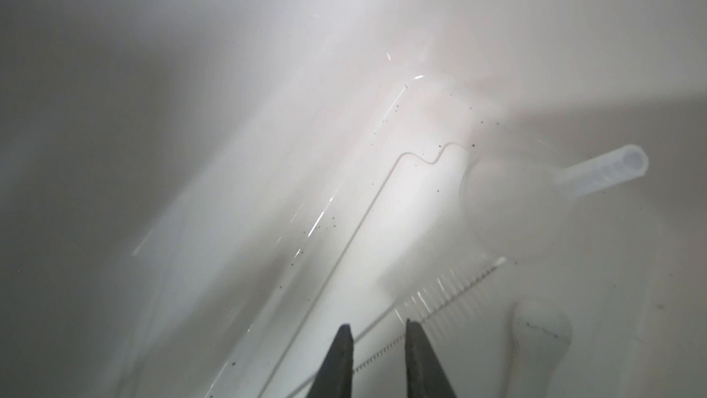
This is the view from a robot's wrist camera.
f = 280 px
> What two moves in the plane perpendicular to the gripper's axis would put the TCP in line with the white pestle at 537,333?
8.7 cm to the right, 4.7 cm down.
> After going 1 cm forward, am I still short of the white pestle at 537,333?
Yes
